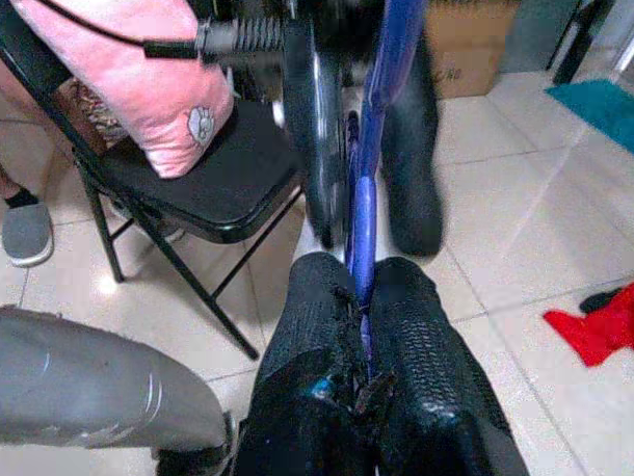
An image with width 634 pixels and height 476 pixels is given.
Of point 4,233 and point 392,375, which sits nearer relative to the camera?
point 392,375

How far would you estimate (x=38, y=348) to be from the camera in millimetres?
285

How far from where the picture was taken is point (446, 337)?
0.066 m

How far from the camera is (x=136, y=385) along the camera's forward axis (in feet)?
1.134

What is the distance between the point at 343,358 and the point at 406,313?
0.015 m

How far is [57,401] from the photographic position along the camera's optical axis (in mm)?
290

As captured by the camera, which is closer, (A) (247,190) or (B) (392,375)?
(B) (392,375)

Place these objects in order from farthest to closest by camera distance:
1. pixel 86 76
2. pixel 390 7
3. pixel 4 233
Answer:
1. pixel 4 233
2. pixel 86 76
3. pixel 390 7

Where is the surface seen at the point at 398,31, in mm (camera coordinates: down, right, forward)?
(-31, 12, 62)

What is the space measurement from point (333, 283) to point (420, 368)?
2.4cm

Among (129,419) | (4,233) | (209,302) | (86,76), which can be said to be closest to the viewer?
(129,419)

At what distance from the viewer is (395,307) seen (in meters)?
0.073

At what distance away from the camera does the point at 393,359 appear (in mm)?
64

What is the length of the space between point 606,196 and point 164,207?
1.233m

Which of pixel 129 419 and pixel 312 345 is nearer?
pixel 312 345

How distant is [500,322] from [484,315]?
0.037 meters

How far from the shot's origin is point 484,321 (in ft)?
3.163

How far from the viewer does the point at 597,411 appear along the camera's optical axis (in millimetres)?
842

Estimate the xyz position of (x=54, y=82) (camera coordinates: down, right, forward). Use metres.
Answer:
(-0.250, -0.422, 0.673)

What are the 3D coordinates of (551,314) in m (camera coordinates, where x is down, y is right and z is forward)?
(0.177, 0.544, 0.964)

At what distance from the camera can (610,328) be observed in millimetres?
929

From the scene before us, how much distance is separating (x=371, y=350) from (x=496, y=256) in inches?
43.58

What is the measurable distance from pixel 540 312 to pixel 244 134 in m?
0.787
